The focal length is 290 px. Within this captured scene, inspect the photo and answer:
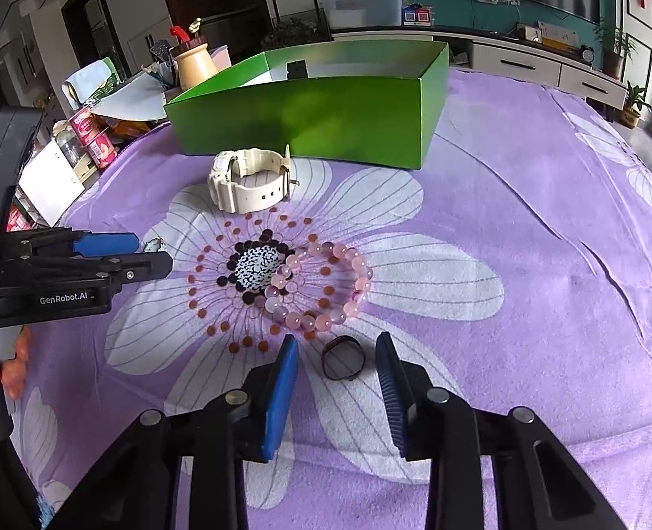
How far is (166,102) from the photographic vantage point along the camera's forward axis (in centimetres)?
39.6

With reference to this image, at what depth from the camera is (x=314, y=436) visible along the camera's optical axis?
4.26 inches

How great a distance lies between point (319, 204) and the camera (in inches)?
7.90

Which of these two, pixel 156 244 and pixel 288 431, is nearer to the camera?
pixel 288 431

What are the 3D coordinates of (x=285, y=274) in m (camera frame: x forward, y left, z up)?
(0.161, 0.023, -0.005)

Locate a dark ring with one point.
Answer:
(343, 359)

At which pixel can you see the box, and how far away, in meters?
(313, 117), 0.206 meters

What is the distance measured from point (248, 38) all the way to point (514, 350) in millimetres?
4009

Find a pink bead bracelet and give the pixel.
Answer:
(323, 287)

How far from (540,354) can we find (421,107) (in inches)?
6.45

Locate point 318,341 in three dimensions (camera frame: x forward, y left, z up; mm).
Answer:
(137, 4, -37)

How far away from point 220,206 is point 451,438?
199 millimetres

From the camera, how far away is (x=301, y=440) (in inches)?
4.25

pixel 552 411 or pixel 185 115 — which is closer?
pixel 552 411

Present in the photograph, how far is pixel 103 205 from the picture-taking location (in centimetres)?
29.0

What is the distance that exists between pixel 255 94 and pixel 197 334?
0.189 metres

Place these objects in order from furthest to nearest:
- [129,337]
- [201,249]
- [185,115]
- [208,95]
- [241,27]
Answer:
1. [241,27]
2. [185,115]
3. [208,95]
4. [201,249]
5. [129,337]

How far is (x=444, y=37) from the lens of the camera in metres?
1.252

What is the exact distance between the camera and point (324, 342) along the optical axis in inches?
5.36

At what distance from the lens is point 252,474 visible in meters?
0.100
